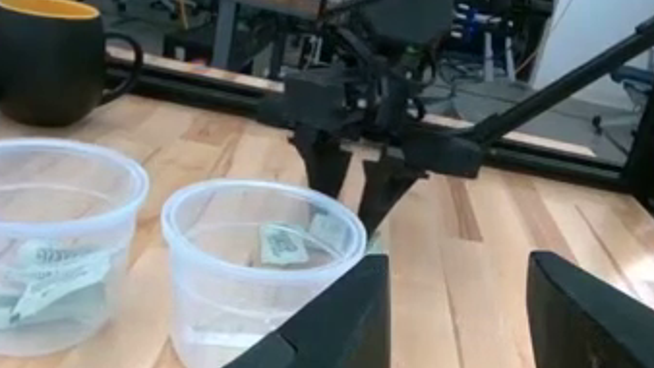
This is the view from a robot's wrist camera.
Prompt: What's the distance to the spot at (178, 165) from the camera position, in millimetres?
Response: Close to 584 mm.

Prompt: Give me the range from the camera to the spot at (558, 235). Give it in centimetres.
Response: Around 59.0 cm.

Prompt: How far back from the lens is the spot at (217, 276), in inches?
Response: About 11.5 in from the camera.

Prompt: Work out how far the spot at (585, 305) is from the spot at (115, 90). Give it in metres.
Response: Approximately 0.669 m.

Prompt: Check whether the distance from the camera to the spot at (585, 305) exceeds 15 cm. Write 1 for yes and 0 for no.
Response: 0

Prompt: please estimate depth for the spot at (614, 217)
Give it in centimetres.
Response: That's 65.7 cm.

